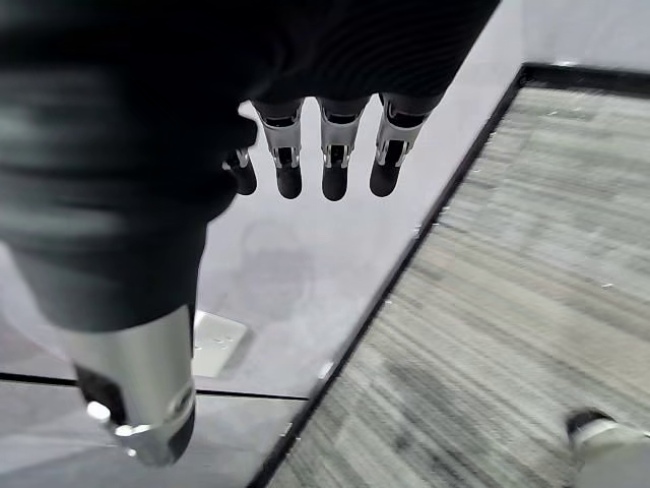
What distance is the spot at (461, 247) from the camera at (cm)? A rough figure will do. 73 centimeters
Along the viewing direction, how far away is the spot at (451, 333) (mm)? 657 millimeters
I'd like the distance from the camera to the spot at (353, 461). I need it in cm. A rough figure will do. 64 centimeters
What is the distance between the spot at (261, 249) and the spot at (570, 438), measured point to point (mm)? 566 millimeters
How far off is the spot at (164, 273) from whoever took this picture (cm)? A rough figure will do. 6 centimeters
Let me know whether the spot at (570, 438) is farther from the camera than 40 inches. No
